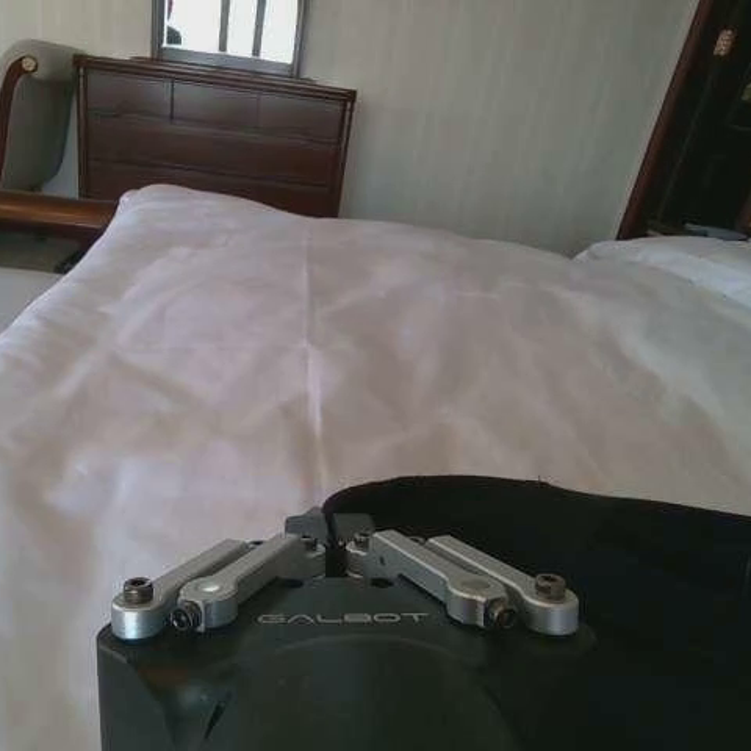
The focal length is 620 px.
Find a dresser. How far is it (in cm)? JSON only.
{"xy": [254, 136], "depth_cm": 254.9}
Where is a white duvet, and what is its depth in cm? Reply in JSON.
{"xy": [241, 360], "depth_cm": 54.2}
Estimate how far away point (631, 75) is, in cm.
291.4
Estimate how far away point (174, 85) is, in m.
2.458
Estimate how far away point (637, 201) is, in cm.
304.4
